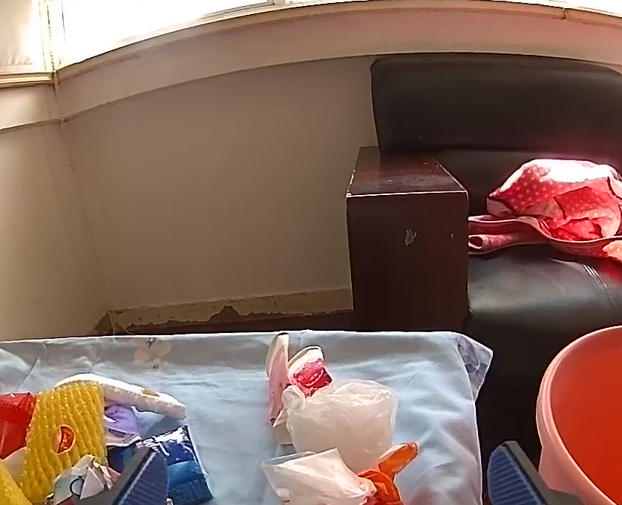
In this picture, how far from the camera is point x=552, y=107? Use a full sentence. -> Relative to the camera, point x=552, y=107 sits at a depth of 42.0 in.
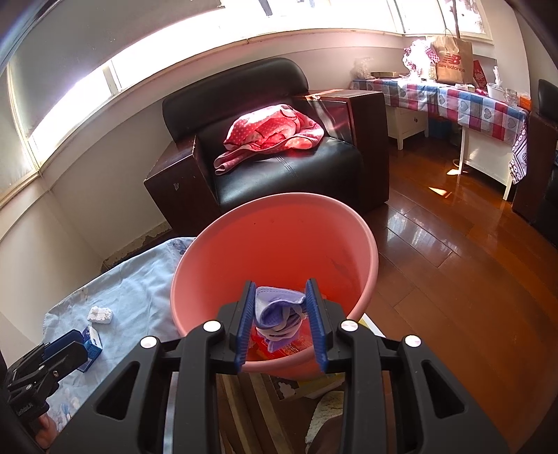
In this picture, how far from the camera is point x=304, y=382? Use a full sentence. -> Relative to the camera, point x=304, y=382 sits at a depth of 11.8 in.
